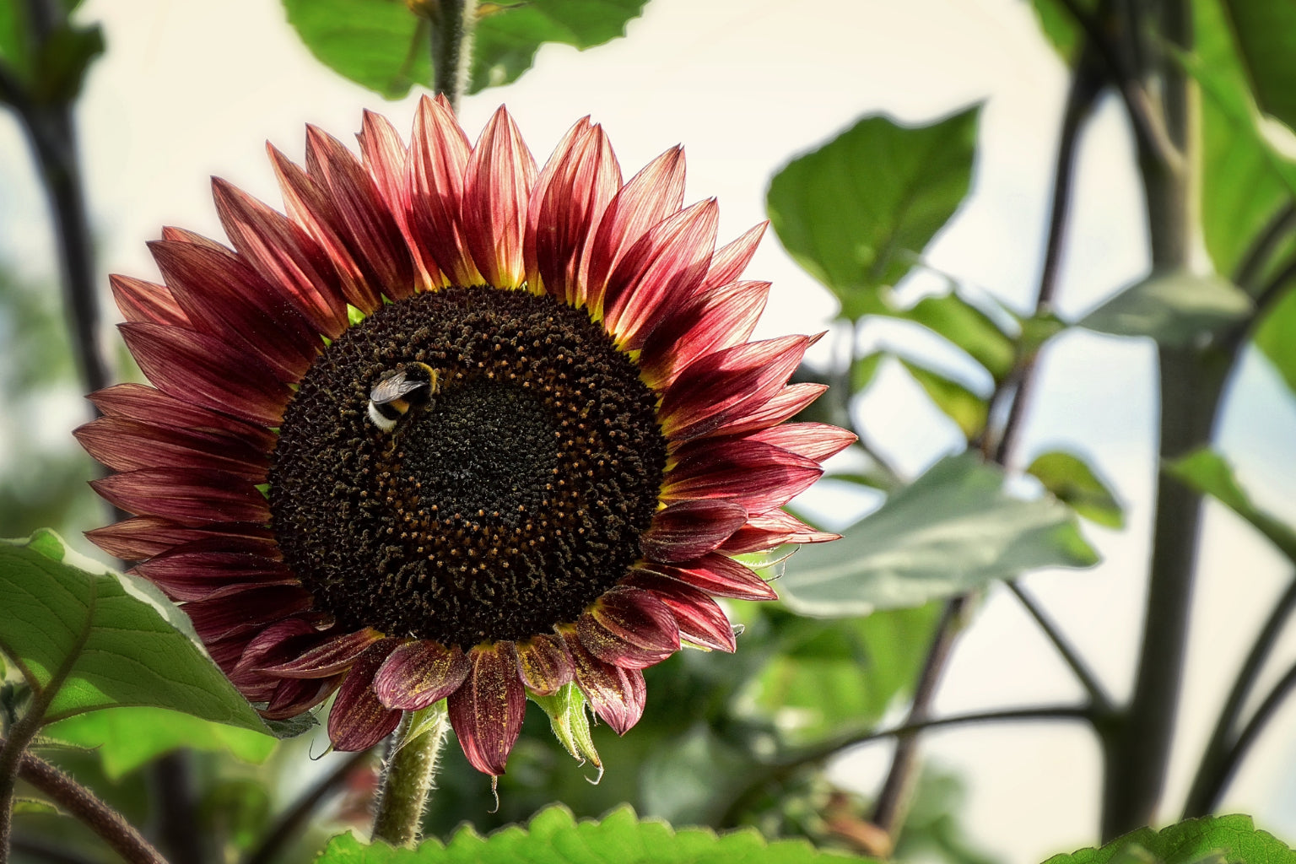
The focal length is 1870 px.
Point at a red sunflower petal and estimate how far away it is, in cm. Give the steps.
Location: (169, 448)
Endpoints: (72, 433), (267, 461)
Size in pixels = √((267 − 72)² + (461 − 433)²) = 197 px
True size ≈ 3.6 cm
Distance = focal length × true size ÷ size in pixels = 1870 × 3.6 ÷ 197 = 34.2 cm
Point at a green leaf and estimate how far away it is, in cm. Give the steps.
Location: (933, 544)
Endpoints: (778, 583), (1071, 510)
Size in pixels = √((1071 − 778)² + (583 − 510)²) = 302 px
True size ≈ 6.1 cm
Distance = focal length × true size ÷ size in pixels = 1870 × 6.1 ÷ 302 = 37.8 cm
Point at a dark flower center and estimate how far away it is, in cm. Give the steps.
Location: (468, 469)
Endpoints: (278, 539), (655, 399)
Size in pixels = √((655 − 278)² + (539 − 399)²) = 402 px
True size ≈ 7.3 cm
Distance = focal length × true size ÷ size in pixels = 1870 × 7.3 ÷ 402 = 34.0 cm
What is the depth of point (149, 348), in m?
0.341
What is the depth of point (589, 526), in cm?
33.7
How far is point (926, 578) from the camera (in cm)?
36.6
